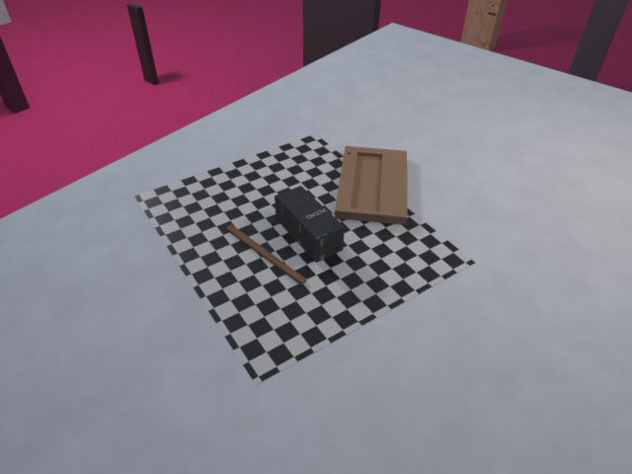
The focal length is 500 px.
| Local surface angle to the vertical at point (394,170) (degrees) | 90 |
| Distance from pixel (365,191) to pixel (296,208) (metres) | 0.155 |
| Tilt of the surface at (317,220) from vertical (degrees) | 90 |
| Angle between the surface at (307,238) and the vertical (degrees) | 1 |
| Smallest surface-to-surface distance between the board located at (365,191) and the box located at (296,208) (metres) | 0.032 |
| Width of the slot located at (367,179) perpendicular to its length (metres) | 0.047 |
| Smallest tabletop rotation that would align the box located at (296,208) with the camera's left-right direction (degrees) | 56 |
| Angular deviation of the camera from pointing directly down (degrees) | 47 |
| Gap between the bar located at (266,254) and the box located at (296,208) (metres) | 0.036 |
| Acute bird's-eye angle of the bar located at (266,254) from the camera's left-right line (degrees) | 44 |
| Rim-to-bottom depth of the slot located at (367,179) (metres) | 0.007 |
